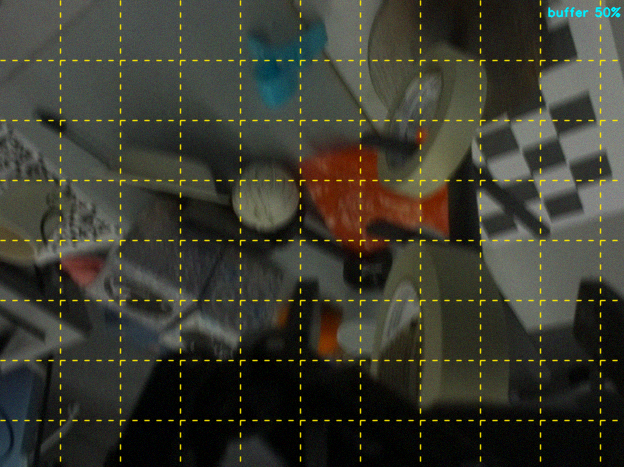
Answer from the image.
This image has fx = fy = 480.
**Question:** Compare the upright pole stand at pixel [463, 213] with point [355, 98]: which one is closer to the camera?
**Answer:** the upright pole stand at pixel [463, 213]

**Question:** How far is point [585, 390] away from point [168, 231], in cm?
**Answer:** 214.9cm

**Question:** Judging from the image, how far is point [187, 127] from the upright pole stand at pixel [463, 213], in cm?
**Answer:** 41.3cm

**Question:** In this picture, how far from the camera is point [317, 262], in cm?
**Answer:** 73.4cm

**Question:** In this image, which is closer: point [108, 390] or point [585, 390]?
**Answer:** point [585, 390]

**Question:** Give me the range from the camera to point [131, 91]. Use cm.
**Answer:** 58.1cm

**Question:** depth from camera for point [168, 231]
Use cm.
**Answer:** 64.9cm

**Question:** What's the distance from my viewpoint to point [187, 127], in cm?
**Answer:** 60.2cm

